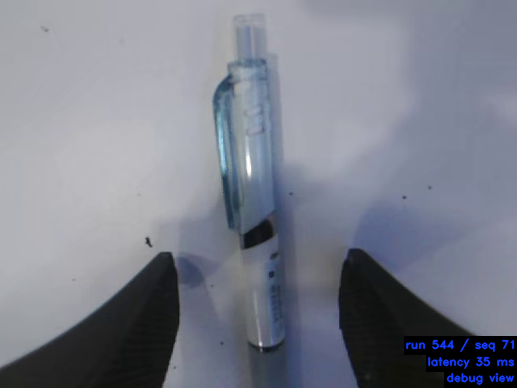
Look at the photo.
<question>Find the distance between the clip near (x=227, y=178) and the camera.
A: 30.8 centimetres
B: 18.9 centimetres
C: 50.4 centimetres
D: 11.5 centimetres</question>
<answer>D: 11.5 centimetres</answer>
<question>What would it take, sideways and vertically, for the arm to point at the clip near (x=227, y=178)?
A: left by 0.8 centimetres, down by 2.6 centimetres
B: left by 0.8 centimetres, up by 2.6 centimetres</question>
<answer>B: left by 0.8 centimetres, up by 2.6 centimetres</answer>
